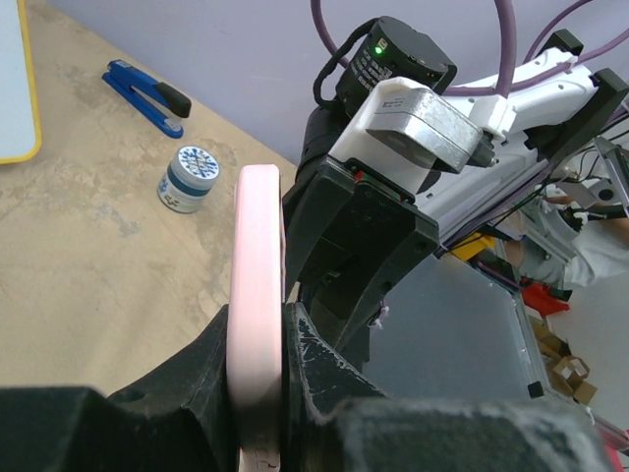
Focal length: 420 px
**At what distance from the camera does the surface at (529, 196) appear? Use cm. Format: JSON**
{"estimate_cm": 83.9}

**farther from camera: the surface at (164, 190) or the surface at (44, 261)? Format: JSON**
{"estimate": "surface at (164, 190)"}

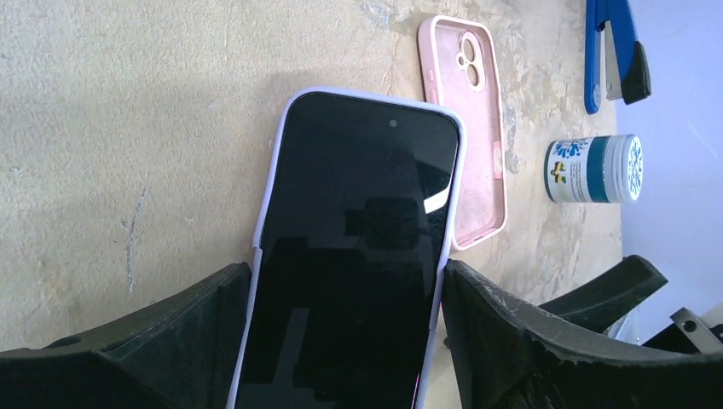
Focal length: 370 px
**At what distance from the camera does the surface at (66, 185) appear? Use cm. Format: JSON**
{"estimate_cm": 11.3}

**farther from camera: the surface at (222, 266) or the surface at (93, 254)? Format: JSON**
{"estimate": "surface at (222, 266)"}

